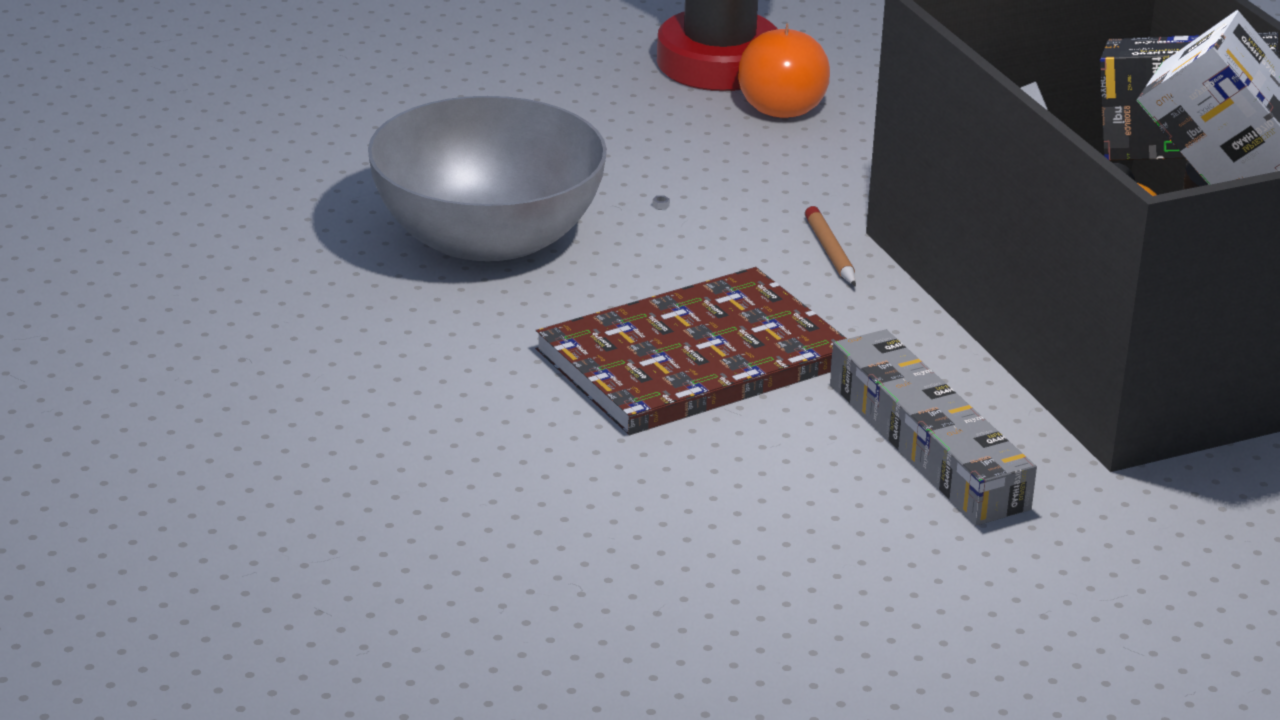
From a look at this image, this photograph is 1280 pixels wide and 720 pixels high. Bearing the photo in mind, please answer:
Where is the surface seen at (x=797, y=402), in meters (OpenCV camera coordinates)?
(0.118, 0.032, 2.042)

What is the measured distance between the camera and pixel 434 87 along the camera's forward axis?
247.7 cm

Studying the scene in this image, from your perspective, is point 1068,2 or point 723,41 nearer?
point 1068,2

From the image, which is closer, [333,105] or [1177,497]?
[1177,497]

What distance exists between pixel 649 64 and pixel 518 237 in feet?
1.42

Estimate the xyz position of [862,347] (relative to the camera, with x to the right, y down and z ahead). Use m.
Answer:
(0.166, -0.009, 2.038)

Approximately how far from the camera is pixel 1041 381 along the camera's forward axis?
204.2 centimetres

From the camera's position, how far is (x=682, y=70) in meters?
2.48

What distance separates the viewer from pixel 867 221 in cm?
226.1

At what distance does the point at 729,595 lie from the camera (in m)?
1.83

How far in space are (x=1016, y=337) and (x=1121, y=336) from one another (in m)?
0.15

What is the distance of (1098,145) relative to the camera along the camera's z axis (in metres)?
2.31

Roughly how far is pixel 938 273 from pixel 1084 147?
25.9cm

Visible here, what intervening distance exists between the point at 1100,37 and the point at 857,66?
13.26 inches

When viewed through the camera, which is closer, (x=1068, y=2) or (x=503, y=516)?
(x=503, y=516)

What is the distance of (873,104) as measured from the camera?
8.112 feet

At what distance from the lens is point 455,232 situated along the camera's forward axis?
2.14 meters
